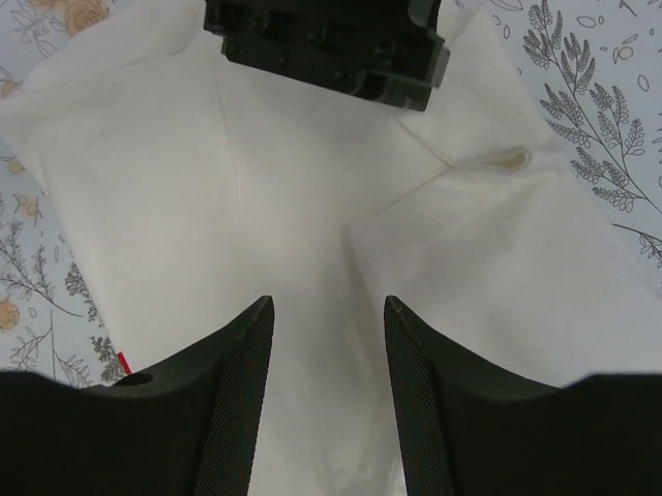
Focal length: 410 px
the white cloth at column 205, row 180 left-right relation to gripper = left
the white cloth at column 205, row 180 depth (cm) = 22.4
